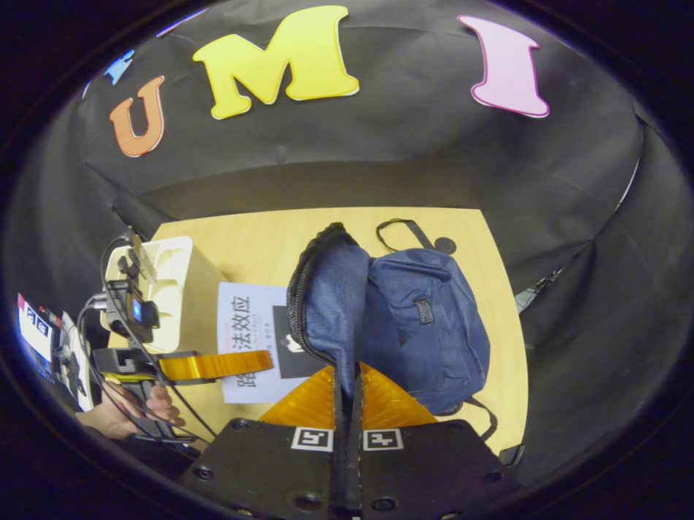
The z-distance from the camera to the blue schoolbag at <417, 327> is 38.9 cm.
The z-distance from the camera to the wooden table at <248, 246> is 62.2 cm.
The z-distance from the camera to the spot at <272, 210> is 70.4 cm.
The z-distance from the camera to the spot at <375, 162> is 50.8 cm.
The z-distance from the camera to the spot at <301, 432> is 6.1 cm.
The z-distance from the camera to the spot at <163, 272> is 36.5 cm.
